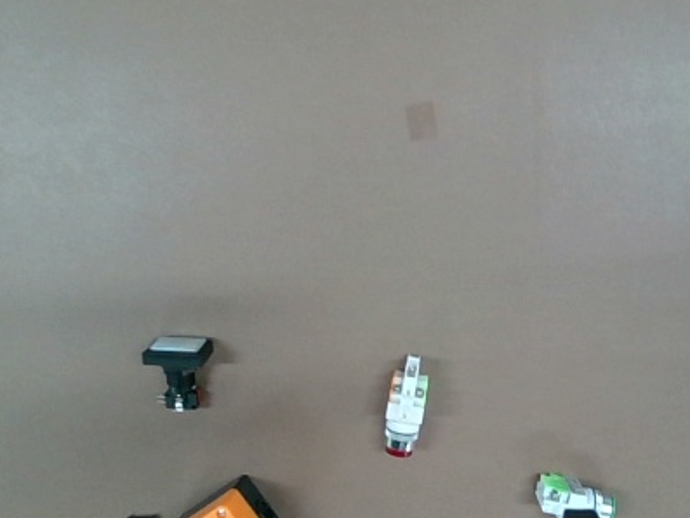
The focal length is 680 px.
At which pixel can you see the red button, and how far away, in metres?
[405,411], 0.545 metres

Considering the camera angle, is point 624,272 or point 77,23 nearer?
point 624,272

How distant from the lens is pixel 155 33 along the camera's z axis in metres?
0.58

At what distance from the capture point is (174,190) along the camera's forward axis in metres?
0.59

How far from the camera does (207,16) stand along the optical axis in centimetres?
57.0

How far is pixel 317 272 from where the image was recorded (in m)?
0.58

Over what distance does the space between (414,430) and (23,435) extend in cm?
35.5

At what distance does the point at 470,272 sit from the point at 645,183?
163 mm

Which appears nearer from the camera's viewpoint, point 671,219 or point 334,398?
point 671,219

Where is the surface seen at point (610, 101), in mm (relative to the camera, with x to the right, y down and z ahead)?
(217, -129, 534)

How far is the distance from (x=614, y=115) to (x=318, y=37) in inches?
9.86

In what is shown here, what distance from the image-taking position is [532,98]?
1.778 ft

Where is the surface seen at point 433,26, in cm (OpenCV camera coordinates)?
(7.3, -18.9, 54.6)

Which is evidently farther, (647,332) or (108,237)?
(108,237)

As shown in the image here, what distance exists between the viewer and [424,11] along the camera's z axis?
21.50 inches

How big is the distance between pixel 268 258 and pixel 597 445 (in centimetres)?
32.7

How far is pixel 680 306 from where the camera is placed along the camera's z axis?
542mm

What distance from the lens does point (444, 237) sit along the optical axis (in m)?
0.56
